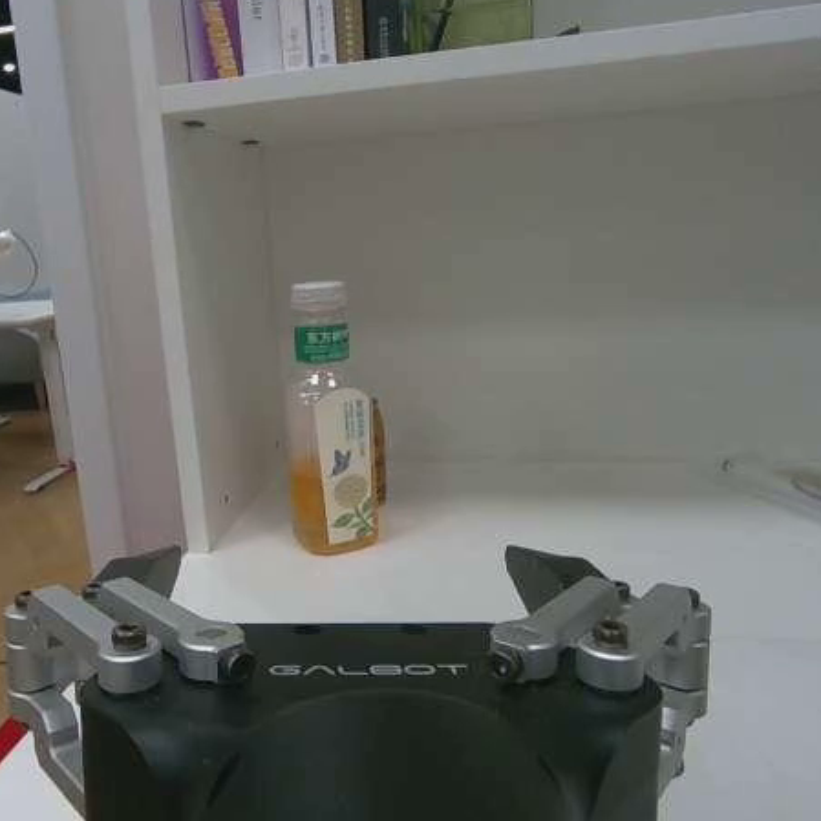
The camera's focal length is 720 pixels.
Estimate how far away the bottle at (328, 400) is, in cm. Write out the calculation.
True span ≈ 20.2 cm
Endpoints: (322, 282), (336, 552)
Apparent span = √((336 - 322)² + (552 - 282)²) = 270 px
Depth = focal length · true span / apparent span = 720 · 20.2 / 270 = 53.9 cm
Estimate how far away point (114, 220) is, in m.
0.784
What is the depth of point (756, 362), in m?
0.661
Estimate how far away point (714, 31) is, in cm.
40.6
